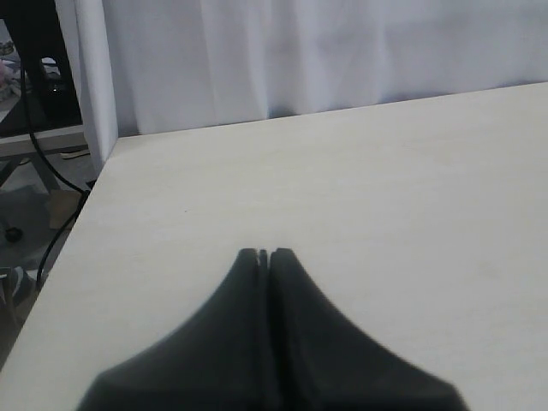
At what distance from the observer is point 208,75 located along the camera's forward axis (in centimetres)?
63.3

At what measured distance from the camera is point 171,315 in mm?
361

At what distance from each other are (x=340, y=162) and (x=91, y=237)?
0.312m

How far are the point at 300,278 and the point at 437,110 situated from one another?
626mm

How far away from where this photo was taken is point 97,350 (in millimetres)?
339

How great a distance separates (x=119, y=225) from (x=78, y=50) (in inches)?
10.89

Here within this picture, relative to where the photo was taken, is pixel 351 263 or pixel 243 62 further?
pixel 243 62

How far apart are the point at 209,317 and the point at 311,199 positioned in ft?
1.351

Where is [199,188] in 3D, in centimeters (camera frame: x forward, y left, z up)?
(52.9, 9.1, -0.3)

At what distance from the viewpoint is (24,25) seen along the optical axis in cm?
67.0

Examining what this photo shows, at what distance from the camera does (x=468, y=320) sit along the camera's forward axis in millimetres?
327

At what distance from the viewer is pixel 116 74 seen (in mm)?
635

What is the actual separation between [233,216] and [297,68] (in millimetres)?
285

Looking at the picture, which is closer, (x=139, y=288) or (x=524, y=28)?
(x=139, y=288)

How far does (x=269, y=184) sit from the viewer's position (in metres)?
0.522

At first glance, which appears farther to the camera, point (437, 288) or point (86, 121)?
point (86, 121)

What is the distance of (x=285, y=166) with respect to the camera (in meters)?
0.554

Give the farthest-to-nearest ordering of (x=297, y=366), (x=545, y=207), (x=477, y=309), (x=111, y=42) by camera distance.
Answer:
(x=111, y=42), (x=545, y=207), (x=477, y=309), (x=297, y=366)

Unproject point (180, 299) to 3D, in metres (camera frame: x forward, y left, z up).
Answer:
(0.376, 0.082, -0.100)

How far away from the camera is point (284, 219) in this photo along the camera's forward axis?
0.457 meters

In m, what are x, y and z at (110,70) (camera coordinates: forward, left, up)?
(0.608, 0.233, 0.166)

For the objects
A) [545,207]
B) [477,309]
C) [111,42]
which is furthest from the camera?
[111,42]

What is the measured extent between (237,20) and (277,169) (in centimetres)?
22.0
